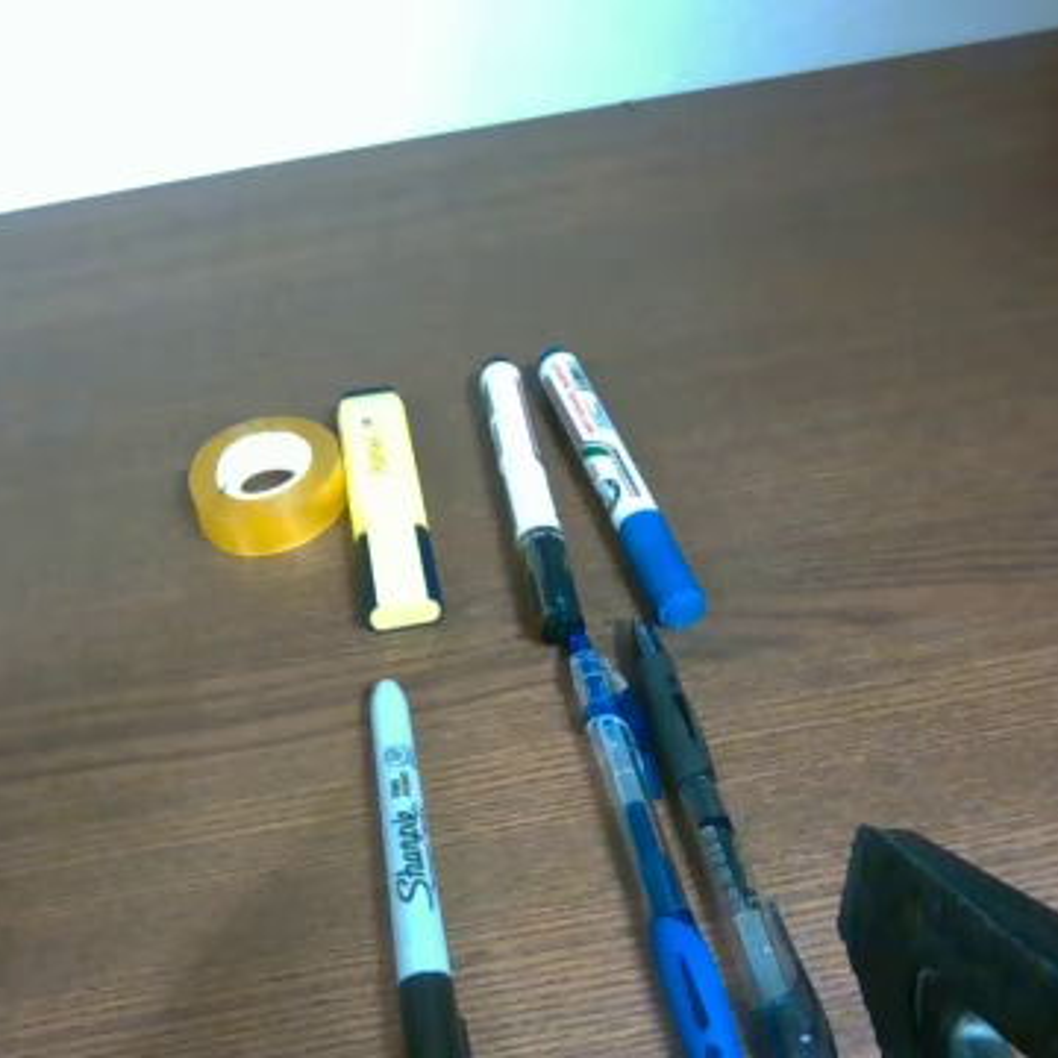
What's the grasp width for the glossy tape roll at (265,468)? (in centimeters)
5.5 cm.

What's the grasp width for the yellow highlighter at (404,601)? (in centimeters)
2.5 cm.

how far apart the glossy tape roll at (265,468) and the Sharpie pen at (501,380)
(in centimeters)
9.6 cm.

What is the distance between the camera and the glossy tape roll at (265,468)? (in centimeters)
34.8 cm.

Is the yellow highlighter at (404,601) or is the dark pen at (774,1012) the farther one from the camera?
The yellow highlighter.

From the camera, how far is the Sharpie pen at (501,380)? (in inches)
14.4 in.

